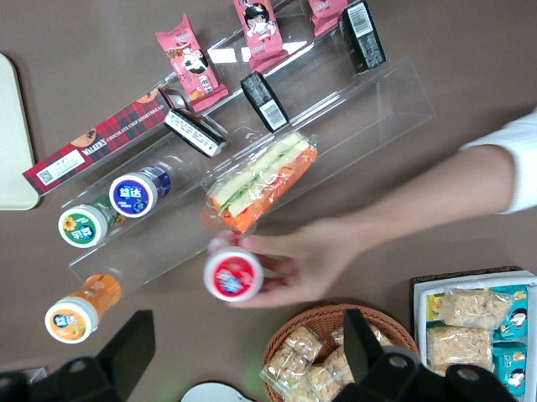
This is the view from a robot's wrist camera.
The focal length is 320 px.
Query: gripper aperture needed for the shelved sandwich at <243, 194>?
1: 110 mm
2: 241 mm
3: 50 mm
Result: 3
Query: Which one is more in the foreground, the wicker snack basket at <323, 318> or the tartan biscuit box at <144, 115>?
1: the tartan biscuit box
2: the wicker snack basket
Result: 1
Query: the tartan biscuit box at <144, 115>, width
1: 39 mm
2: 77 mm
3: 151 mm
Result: 1
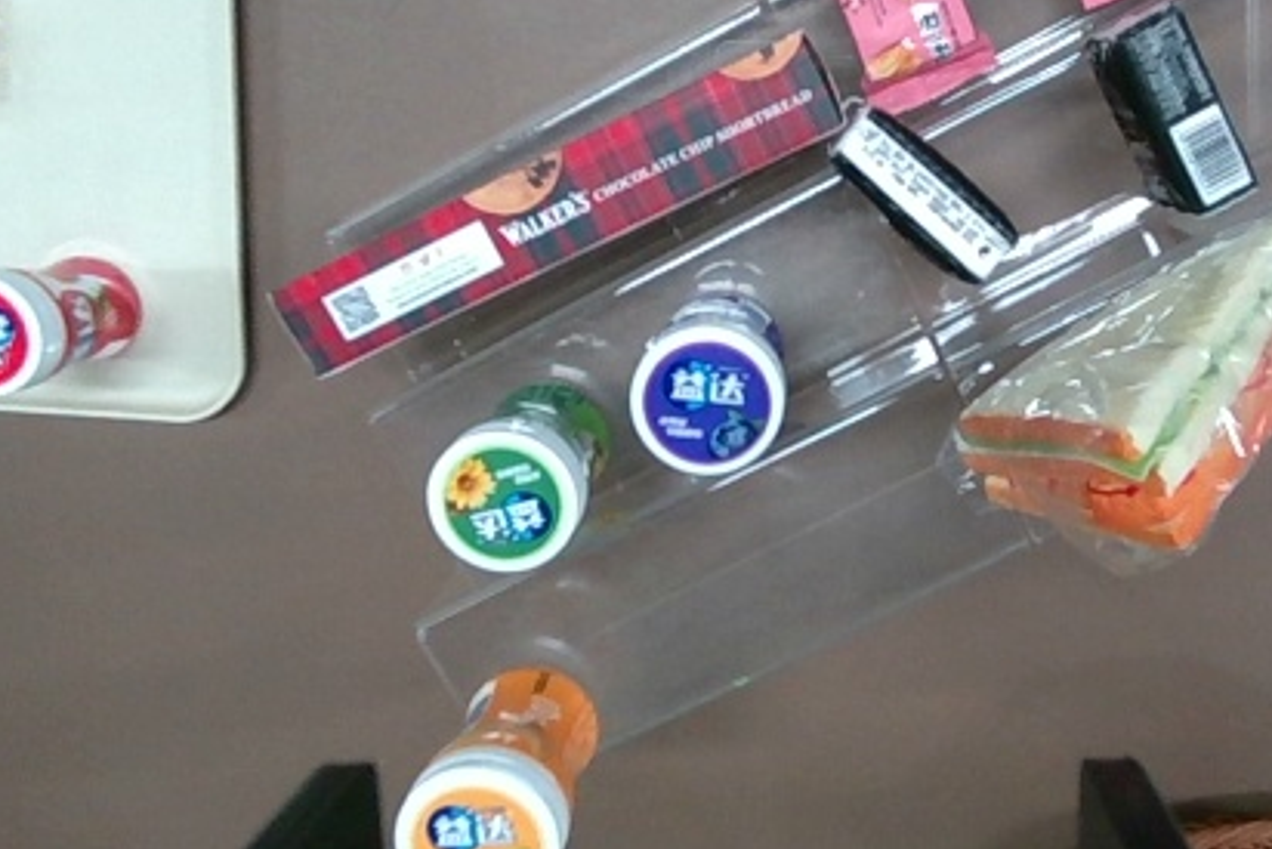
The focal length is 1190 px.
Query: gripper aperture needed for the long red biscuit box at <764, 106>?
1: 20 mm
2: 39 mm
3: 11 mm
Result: 2
